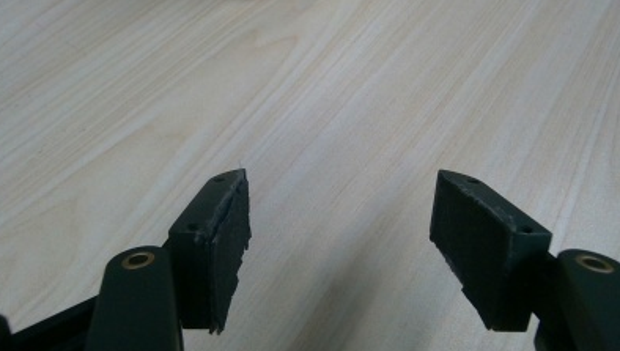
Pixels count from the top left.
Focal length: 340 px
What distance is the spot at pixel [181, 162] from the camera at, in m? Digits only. 0.155
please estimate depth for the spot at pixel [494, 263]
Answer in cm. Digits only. 7.5
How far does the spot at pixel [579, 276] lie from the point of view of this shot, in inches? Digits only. 2.4
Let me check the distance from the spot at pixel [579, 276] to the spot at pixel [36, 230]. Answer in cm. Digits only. 18.2
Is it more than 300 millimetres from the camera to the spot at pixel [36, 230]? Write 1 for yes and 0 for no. 0
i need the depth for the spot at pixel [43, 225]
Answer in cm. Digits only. 14.3
